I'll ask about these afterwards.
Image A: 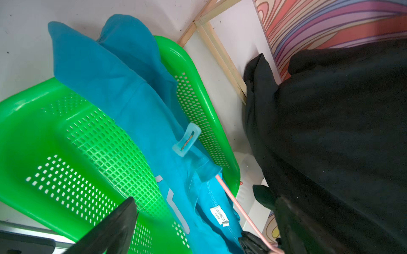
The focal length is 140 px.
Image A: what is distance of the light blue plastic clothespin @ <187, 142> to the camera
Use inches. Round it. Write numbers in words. Seven inches.
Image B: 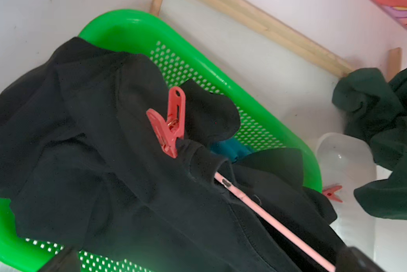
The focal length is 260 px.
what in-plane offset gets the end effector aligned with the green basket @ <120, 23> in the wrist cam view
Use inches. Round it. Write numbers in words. Left four inches / up two inches.
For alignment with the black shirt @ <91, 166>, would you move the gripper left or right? Left.
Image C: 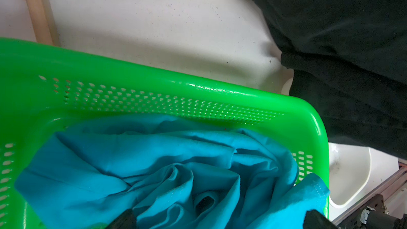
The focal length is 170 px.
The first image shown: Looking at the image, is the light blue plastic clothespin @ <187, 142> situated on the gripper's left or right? Left.
